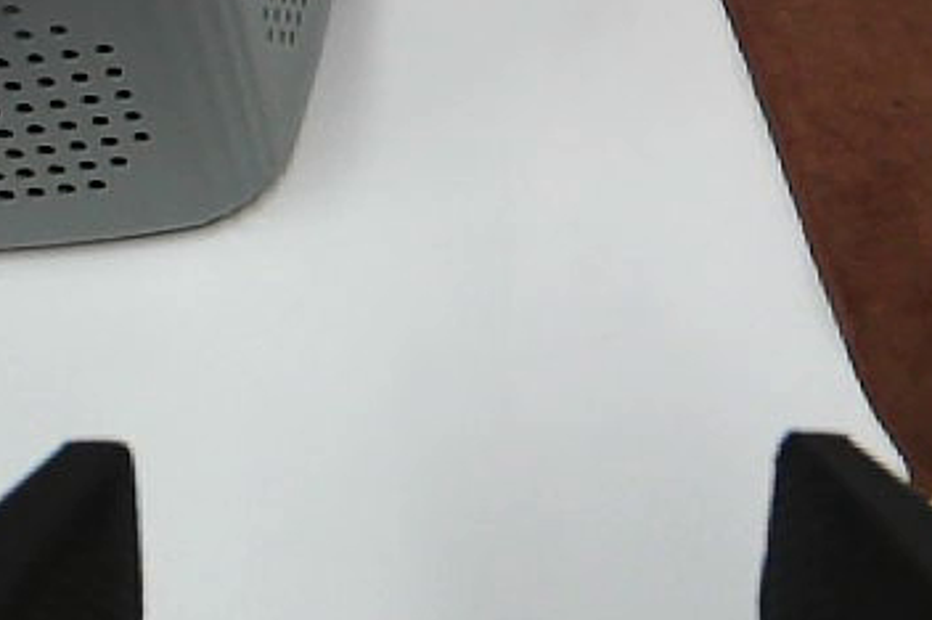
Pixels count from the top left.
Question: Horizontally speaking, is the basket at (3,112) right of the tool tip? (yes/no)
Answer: No

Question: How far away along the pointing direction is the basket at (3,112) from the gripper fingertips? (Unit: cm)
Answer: 29.0

